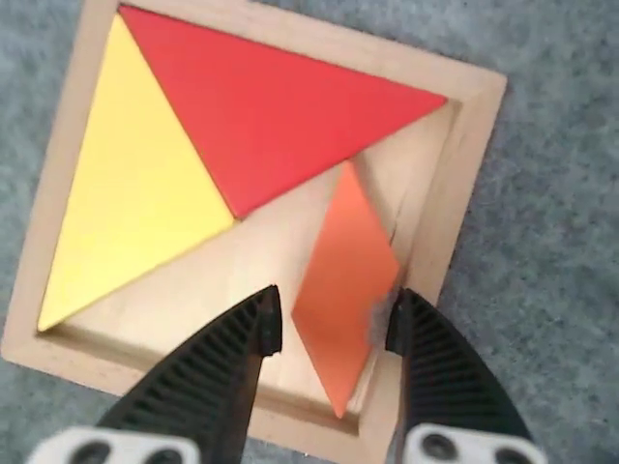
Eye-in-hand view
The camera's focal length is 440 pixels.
In this image, the depth of the wooden tray seen at column 476, row 144 is roughly 12.9 centimeters.
In this image, the depth of the orange parallelogram seen at column 344, row 275 is roughly 13.5 centimeters.
In this image, the depth of the red triangle seen at column 270, row 107 is roughly 13.6 centimeters.
